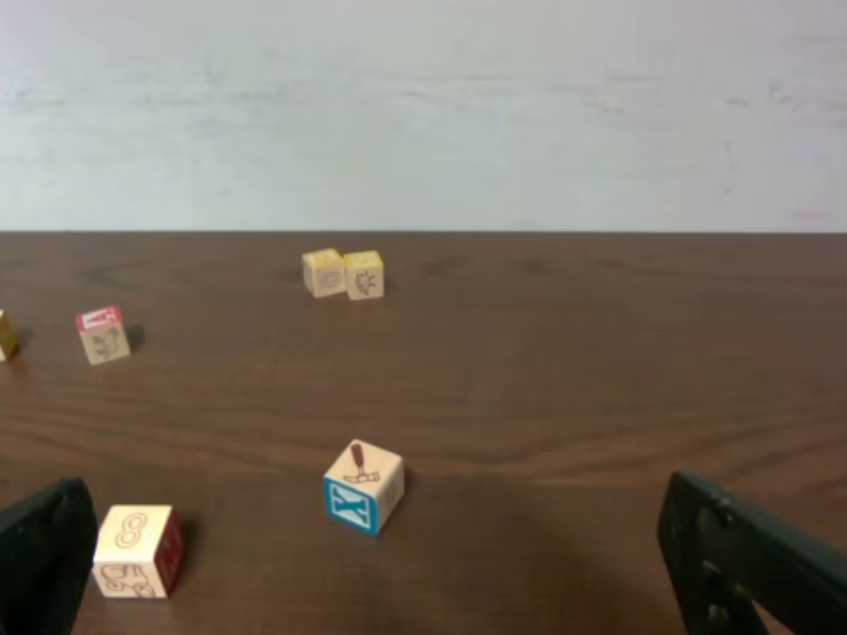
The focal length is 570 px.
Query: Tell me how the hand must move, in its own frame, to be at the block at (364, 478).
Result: Left 0.2 cm, down 11.9 cm, forward 15.1 cm.
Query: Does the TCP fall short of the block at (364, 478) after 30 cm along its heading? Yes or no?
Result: No.
